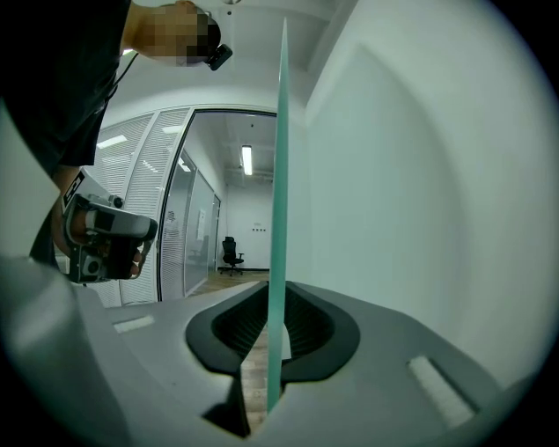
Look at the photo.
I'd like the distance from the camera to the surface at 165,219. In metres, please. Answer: ~0.706 m
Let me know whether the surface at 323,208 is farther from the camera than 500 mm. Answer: Yes
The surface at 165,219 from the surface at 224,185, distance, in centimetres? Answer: ~315.8 cm
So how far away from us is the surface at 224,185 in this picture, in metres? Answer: ~3.554 m
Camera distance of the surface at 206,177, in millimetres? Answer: ~2186 mm
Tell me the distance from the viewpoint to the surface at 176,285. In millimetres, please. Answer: ~1316 mm
